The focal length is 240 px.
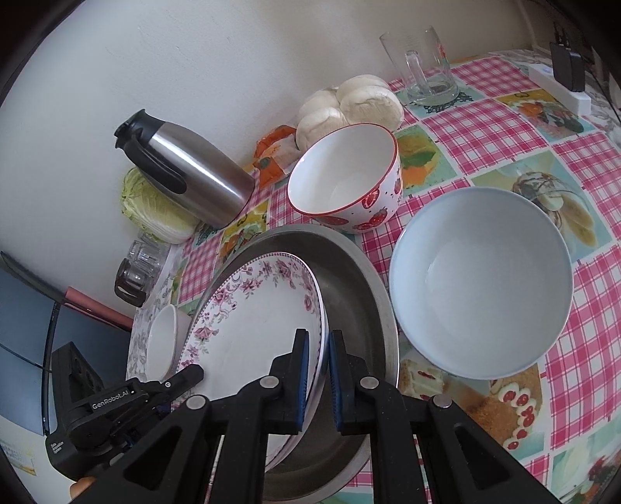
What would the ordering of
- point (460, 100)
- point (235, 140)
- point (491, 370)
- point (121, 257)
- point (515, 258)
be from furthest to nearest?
point (121, 257) → point (235, 140) → point (460, 100) → point (515, 258) → point (491, 370)

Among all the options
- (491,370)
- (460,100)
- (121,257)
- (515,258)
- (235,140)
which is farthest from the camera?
(121,257)

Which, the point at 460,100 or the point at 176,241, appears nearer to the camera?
the point at 460,100

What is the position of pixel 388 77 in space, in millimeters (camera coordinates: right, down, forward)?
(150, -401, 348)

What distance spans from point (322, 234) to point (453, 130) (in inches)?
8.27

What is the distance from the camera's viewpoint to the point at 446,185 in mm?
193

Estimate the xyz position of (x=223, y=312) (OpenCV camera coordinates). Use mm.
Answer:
(-88, 38, 218)

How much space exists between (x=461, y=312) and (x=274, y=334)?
132mm

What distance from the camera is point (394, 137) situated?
0.17 meters

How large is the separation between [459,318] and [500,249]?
0.177 feet

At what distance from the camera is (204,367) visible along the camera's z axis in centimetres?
20.2

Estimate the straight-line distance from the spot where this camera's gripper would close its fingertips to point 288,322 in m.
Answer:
0.04

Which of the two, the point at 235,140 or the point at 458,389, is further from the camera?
the point at 235,140

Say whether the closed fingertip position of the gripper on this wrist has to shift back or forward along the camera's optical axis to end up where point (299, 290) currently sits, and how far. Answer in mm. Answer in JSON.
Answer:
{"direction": "forward", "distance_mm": 39}

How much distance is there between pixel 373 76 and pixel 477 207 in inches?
10.23

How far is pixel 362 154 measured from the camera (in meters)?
0.23

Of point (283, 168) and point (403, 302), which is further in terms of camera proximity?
point (283, 168)

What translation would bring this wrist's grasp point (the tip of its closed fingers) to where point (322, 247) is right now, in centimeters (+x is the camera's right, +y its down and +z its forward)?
(0.4, -5.5, 4.5)

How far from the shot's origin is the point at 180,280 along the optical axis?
43.7 cm

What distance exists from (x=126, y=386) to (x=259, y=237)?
181 millimetres

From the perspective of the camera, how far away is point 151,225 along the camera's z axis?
408 mm

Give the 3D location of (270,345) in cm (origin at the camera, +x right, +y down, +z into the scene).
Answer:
(-3.3, 5.4, 17.2)

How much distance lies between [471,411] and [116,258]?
1.16m

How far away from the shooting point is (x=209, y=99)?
0.36m

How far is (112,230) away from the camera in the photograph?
62.5 cm

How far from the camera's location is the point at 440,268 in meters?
0.14

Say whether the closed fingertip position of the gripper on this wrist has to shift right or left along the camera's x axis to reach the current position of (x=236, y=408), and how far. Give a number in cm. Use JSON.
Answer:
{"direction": "left", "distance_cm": 2.6}
